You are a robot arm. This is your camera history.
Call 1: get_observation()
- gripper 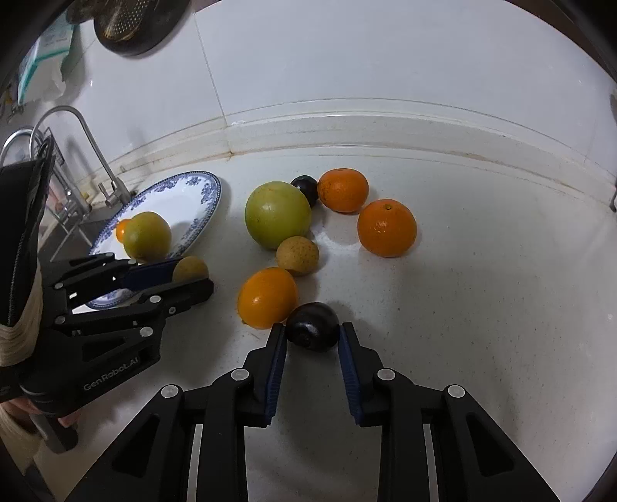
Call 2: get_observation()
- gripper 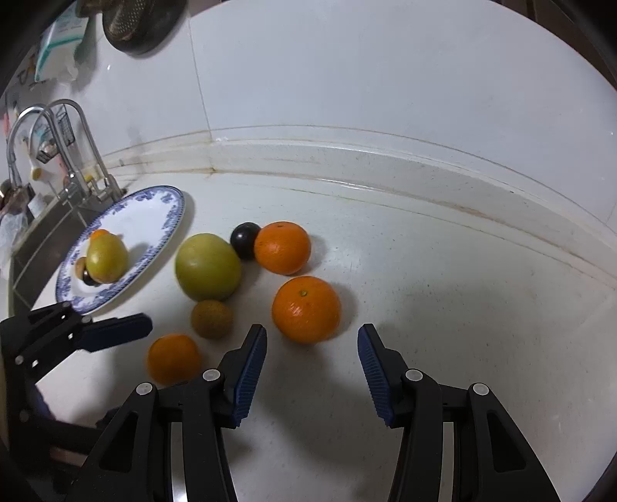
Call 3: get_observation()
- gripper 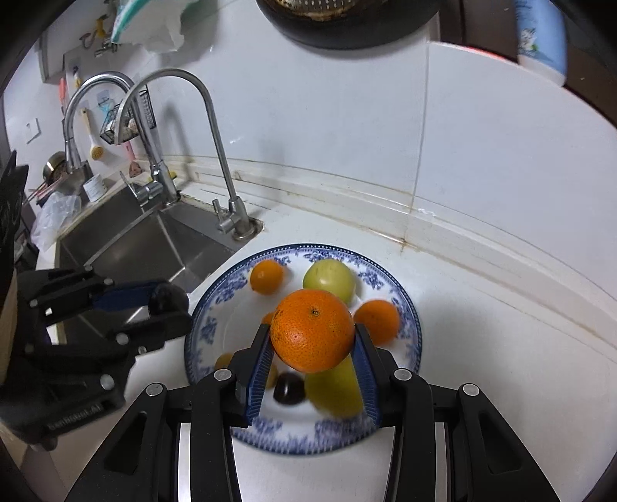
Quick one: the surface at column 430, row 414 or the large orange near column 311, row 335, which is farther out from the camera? The large orange near column 311, row 335 sits farther back.
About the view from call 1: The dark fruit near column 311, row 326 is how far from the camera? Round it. The camera is 11 centimetres from the dark fruit near column 311, row 326.
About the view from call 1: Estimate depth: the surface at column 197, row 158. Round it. It's roughly 34 centimetres from the lens.
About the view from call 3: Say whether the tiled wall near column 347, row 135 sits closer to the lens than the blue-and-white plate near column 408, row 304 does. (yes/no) no
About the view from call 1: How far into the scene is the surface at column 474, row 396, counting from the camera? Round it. The camera is 9 centimetres from the surface at column 474, row 396.
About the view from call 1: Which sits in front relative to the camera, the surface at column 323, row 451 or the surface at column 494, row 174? Looks like the surface at column 323, row 451.
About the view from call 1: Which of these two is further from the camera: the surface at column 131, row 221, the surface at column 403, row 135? The surface at column 403, row 135, I'd say.
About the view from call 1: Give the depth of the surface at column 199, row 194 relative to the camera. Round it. The camera is 24 centimetres from the surface at column 199, row 194.
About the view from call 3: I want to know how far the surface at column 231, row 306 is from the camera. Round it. Roughly 24 centimetres.
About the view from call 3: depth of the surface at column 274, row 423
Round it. About 15 centimetres.
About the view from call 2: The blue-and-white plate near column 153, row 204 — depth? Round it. It's roughly 26 centimetres from the lens.
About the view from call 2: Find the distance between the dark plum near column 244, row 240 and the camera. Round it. Around 18 centimetres.
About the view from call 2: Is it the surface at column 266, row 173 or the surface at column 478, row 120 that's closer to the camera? The surface at column 478, row 120 is closest.
